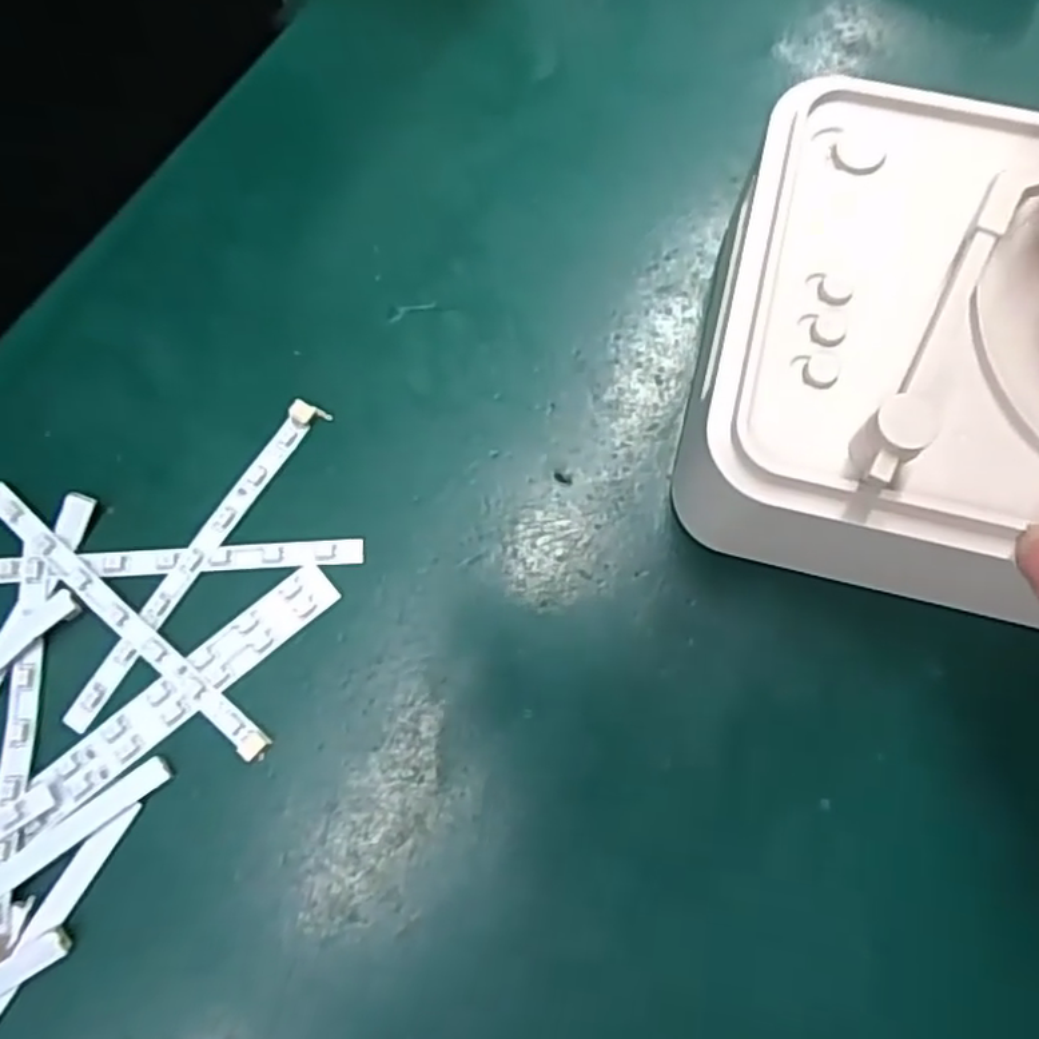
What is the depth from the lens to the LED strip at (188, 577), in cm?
19.6
